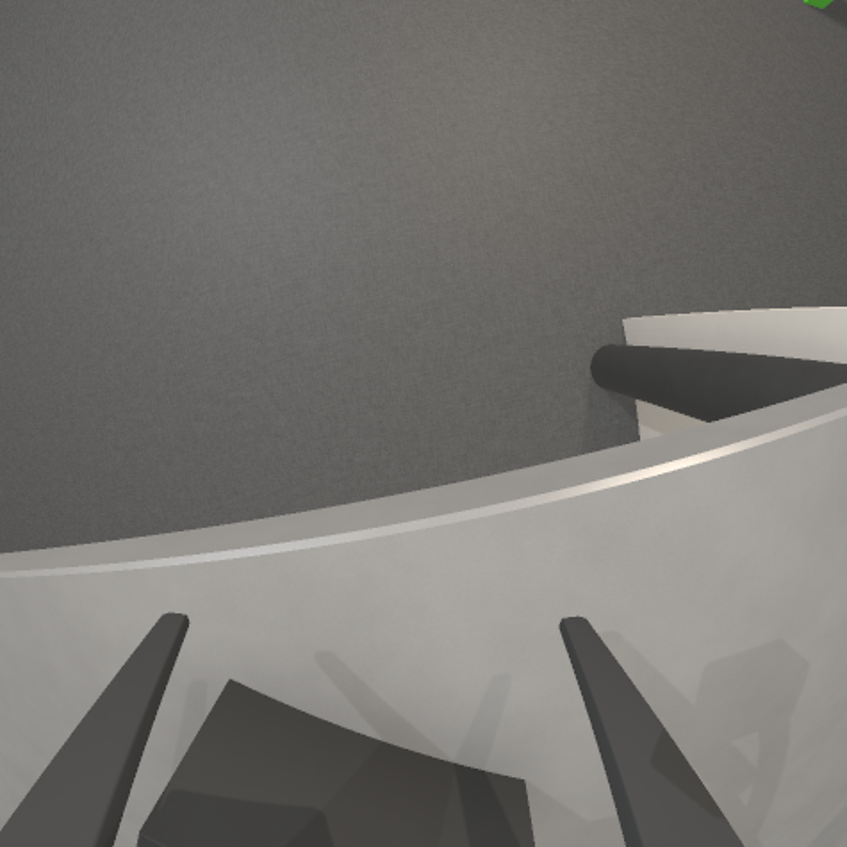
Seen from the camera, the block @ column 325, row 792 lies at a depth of 0.111 m.
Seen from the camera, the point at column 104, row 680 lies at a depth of 0.153 m.
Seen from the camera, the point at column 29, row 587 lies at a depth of 0.150 m.
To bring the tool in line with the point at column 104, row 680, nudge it left.
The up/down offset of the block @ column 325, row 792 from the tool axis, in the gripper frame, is 0.060 m down.
